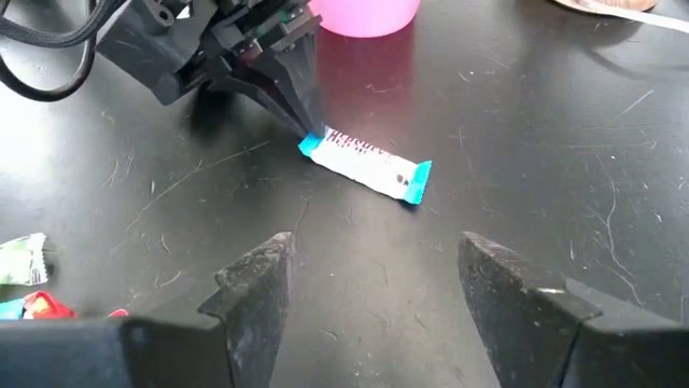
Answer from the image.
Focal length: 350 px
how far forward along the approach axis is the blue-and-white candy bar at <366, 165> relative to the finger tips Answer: 5.9 inches
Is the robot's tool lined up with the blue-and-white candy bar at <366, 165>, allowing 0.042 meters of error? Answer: yes
